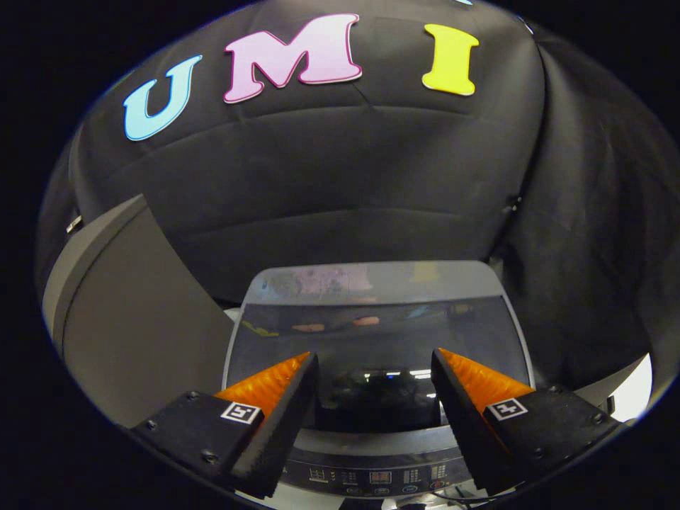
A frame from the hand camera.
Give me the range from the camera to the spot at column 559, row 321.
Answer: About 18.4 in from the camera.
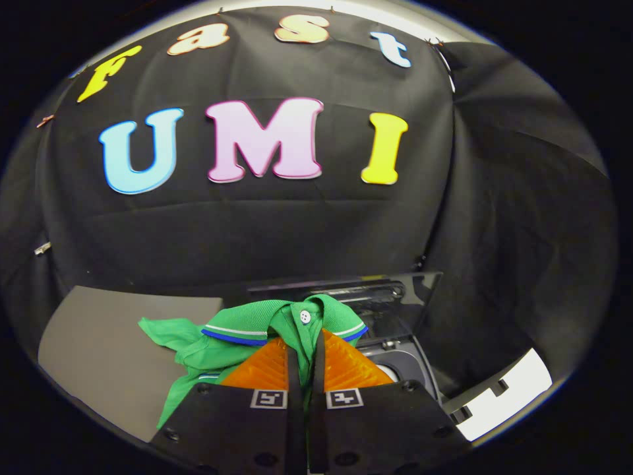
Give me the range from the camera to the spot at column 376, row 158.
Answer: About 26.8 in from the camera.
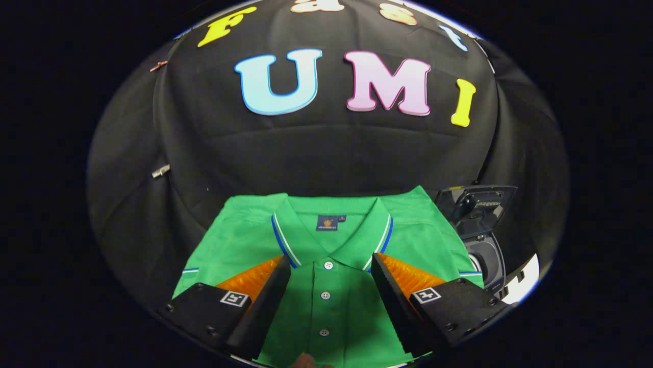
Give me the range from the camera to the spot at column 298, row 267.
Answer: About 6.5 in from the camera.
